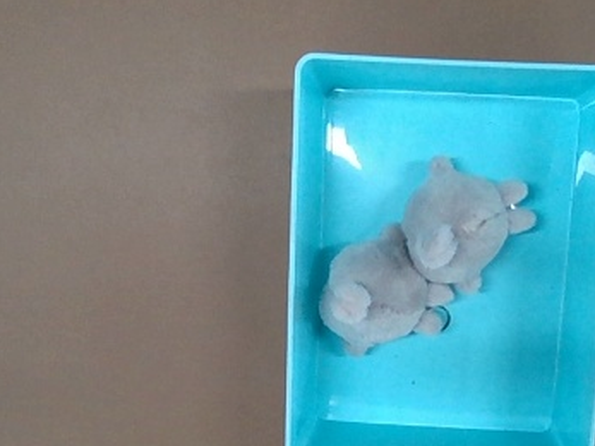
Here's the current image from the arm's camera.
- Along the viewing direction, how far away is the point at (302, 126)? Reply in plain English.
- The point at (302, 126) appears at a camera distance of 512 mm.
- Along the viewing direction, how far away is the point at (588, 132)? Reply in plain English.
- The point at (588, 132) appears at a camera distance of 537 mm.
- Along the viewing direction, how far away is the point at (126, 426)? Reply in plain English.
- The point at (126, 426) appears at a camera distance of 640 mm.
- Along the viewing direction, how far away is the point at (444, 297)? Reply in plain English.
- The point at (444, 297) appears at a camera distance of 557 mm.
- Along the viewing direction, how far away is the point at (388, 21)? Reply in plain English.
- The point at (388, 21) appears at a camera distance of 582 mm.
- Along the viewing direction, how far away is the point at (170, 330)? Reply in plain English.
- The point at (170, 330) appears at a camera distance of 628 mm.
